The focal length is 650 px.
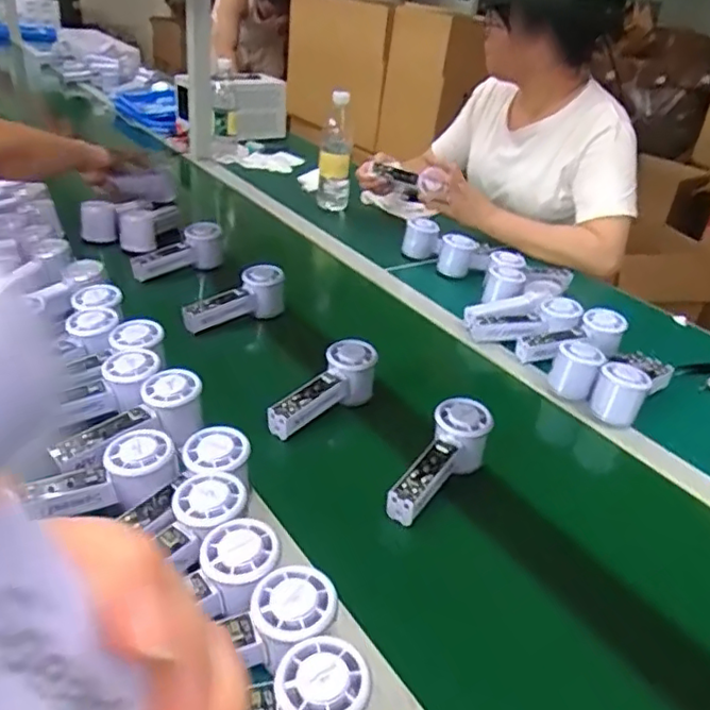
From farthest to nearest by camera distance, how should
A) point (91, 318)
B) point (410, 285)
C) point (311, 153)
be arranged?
point (311, 153) > point (410, 285) > point (91, 318)

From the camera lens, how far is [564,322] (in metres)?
0.909

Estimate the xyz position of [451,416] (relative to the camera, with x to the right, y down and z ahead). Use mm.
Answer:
(98, 62, 660)

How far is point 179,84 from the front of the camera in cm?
165.2

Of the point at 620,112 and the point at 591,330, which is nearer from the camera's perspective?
the point at 591,330

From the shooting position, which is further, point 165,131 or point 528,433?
point 165,131

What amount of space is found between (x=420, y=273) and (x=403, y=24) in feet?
5.746

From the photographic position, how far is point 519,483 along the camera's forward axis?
0.933 metres

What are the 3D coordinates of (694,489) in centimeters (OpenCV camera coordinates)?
(38.3, 15.2, 73.4)

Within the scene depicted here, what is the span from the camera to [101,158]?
1.137 m

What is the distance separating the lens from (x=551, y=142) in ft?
4.211

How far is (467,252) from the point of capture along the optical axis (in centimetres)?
110.5

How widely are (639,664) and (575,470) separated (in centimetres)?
24.8

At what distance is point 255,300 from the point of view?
0.900 metres

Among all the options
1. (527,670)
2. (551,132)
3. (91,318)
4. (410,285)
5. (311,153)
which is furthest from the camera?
(311,153)

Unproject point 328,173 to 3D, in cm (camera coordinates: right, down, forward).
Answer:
(-5.3, -36.7, 131.7)

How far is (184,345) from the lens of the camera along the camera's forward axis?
33.63 inches

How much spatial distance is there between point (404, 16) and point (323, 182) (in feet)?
5.094

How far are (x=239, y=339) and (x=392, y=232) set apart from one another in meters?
0.655

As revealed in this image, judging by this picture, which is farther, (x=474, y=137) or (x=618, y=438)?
(x=474, y=137)

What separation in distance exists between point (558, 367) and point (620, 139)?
1.996 feet

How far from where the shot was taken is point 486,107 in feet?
4.707

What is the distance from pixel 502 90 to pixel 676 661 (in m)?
1.111
